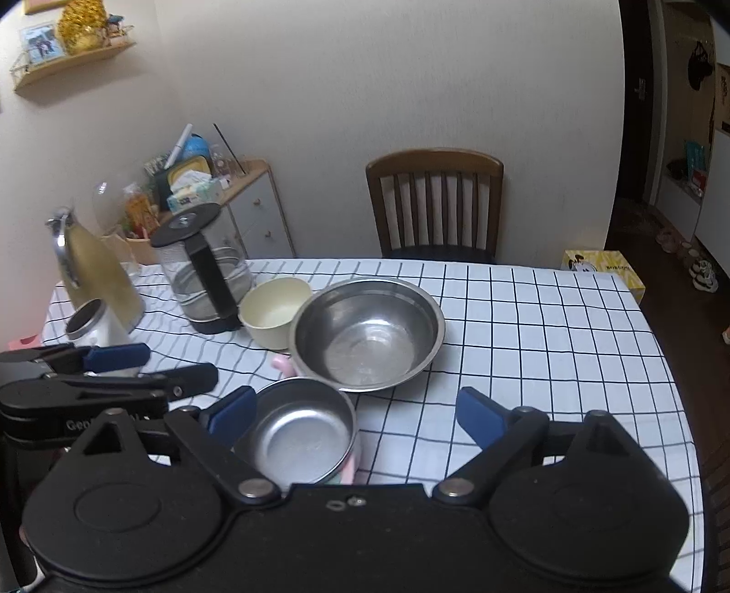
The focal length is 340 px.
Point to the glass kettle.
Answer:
(205, 269)

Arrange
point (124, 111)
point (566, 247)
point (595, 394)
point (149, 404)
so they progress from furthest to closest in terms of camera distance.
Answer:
1. point (566, 247)
2. point (124, 111)
3. point (595, 394)
4. point (149, 404)

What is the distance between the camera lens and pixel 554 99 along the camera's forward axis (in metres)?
0.774

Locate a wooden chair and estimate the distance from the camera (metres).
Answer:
(436, 203), 1.132 metres

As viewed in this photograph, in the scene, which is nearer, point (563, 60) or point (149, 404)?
point (149, 404)

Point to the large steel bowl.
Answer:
(367, 333)

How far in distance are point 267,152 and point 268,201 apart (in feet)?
0.628

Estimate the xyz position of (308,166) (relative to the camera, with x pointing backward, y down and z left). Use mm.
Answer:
(-1151, -531, 183)

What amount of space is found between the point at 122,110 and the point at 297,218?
0.828 m

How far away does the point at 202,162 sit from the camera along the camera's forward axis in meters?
1.011

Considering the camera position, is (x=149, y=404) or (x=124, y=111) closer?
(x=149, y=404)

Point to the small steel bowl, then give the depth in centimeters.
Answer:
[304,436], 33.6 centimeters

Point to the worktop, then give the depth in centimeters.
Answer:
[548, 319], 43.2 centimeters

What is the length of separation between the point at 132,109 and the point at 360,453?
1283mm

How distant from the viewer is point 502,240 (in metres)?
1.167

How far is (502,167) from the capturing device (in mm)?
923

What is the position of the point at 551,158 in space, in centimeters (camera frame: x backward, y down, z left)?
(-91.0, -50.6, -64.0)

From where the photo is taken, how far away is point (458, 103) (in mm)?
883

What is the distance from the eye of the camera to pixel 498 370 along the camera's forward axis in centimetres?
38.8

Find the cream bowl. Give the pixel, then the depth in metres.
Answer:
(274, 310), 0.527 metres

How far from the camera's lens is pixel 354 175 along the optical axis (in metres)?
1.142

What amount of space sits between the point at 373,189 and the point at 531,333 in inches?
32.00

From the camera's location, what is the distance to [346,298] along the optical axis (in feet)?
1.552
